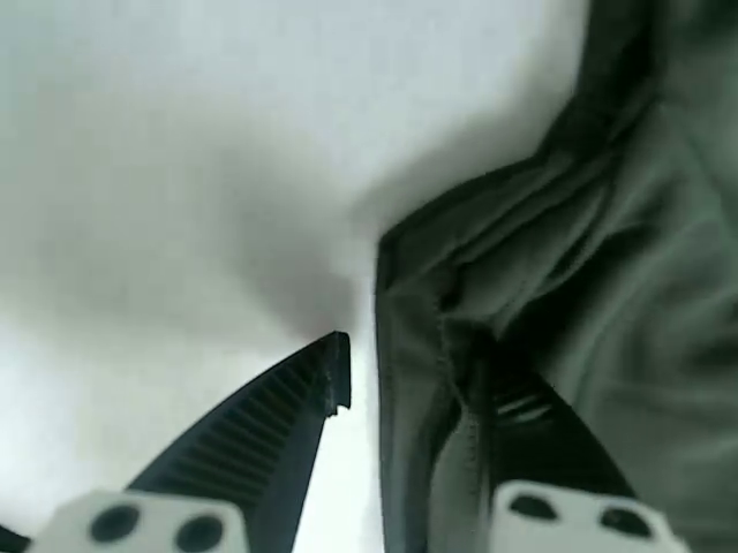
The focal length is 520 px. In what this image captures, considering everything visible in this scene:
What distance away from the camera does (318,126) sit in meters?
0.104

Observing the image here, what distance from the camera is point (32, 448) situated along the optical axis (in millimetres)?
133

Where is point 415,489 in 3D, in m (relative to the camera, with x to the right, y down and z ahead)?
(0.010, 0.058, 0.143)

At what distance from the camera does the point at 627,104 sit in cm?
11.0

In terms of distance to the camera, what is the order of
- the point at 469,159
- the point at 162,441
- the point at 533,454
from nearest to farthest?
the point at 533,454
the point at 469,159
the point at 162,441

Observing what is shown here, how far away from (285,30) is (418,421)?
9.6 cm

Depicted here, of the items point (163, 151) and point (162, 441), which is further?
point (162, 441)

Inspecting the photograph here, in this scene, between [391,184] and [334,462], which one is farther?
[334,462]

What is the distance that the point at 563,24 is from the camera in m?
0.101

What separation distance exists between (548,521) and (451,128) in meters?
0.073

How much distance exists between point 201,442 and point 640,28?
115 mm

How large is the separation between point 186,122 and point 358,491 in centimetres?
10.5

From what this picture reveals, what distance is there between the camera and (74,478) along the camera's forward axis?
5.41 inches

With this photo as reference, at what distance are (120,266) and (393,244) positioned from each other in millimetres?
60

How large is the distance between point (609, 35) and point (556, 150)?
0.024 m

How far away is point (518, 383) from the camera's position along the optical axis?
0.360ft

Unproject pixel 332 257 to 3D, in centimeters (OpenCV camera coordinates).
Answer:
(-1.1, -0.4, 11.7)

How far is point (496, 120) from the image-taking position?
4.23 inches

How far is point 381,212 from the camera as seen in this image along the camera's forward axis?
11.4cm

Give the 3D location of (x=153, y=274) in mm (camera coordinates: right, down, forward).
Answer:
(-50, 0, 115)

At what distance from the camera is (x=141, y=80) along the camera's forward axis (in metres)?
0.097

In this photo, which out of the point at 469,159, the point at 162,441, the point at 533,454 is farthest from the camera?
the point at 162,441
